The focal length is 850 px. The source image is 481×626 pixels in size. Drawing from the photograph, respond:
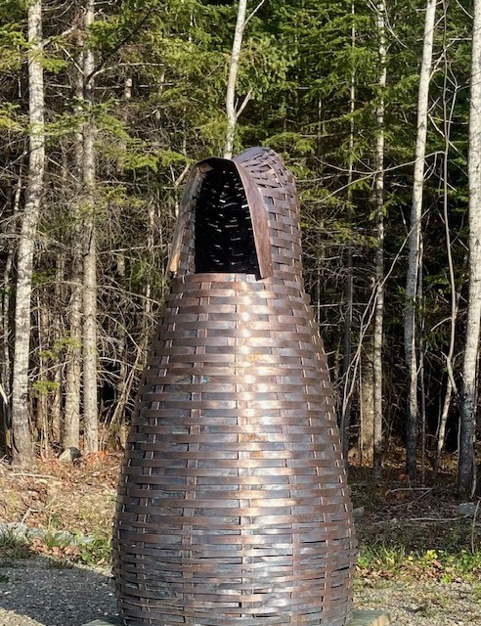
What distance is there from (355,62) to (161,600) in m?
11.2

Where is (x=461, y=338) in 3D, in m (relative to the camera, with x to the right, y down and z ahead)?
(4.12, 0.48, 15.83)

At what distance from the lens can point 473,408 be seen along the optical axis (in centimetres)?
1114

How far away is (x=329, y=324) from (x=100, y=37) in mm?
6403

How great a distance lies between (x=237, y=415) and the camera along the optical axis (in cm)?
389

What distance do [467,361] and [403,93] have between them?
4.76 metres

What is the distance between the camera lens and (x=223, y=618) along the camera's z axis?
3.72 meters

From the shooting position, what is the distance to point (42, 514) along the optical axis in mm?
10461

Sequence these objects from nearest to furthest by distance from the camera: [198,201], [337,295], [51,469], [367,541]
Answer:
[198,201] → [367,541] → [51,469] → [337,295]

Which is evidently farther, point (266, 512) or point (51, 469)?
point (51, 469)

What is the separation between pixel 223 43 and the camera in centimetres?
1462

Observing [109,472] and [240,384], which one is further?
[109,472]

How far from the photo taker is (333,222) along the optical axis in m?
14.4

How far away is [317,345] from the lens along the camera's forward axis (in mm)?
4289

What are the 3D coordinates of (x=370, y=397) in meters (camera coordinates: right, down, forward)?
(2.63, 1.71, 17.25)

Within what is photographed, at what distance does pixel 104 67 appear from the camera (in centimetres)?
1371

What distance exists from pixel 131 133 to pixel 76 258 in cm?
251

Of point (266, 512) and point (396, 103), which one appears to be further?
point (396, 103)

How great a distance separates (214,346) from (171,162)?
1019 cm

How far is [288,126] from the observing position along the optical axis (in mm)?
16000

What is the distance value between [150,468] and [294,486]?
2.21 feet

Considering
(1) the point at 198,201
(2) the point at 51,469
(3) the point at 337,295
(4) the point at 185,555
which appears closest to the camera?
(4) the point at 185,555

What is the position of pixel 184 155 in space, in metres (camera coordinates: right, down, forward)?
(-0.89, -2.50, 13.48)
